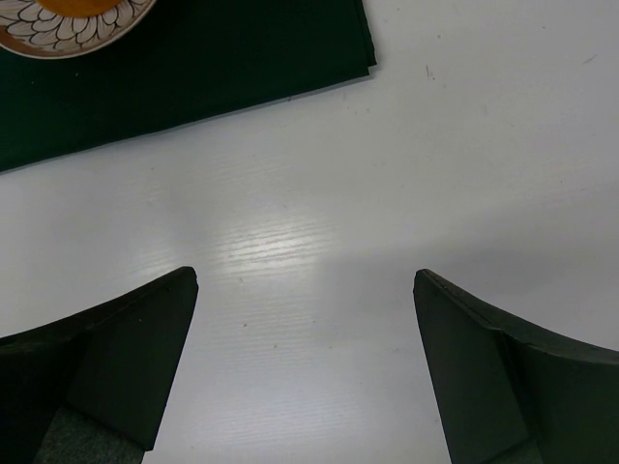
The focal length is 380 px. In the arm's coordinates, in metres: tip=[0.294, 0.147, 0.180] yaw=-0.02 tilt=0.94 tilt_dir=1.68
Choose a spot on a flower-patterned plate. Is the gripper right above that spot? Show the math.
Flower-patterned plate: at (44, 29)
Where the gripper would land: (347, 264)
Offset right in the picture ≈ -0.268 m
Offset up in the picture ≈ 0.209 m
Picture right, in the arm's axes = (cos(yaw), sin(yaw)) = (cos(-0.02), sin(-0.02)) = (1.000, -0.020)
Picture up, in the arm's axes = (-sin(yaw), cos(yaw)) = (0.020, 1.000)
Move = offset right · picture right + offset up · picture up = -0.268 · (1.000, -0.020) + 0.209 · (0.020, 1.000) = (-0.264, 0.214) m
Goal = tip + move = (0.294, 0.147) + (-0.264, 0.214) = (0.030, 0.361) m
Distance to move = √((-0.264)² + 0.214²) = 0.340 m
Lined up (within 0.02 m)? 0.340 ≥ 0.02, so no
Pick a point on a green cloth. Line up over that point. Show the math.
Green cloth: at (200, 58)
Where the gripper would land: (347, 264)
Offset right in the picture ≈ -0.125 m
Offset up in the picture ≈ 0.177 m
Picture right, in the arm's axes = (cos(yaw), sin(yaw)) = (cos(-0.02), sin(-0.02)) = (1.000, -0.020)
Picture up, in the arm's axes = (-sin(yaw), cos(yaw)) = (0.020, 1.000)
Move = offset right · picture right + offset up · picture up = -0.125 · (1.000, -0.020) + 0.177 · (0.020, 1.000) = (-0.121, 0.179) m
Goal = tip + move = (0.294, 0.147) + (-0.121, 0.179) = (0.173, 0.326) m
Distance to move = √((-0.121)² + 0.179²) = 0.216 m
Already lined up (within 0.02 m)? 0.216 ≥ 0.02, so no
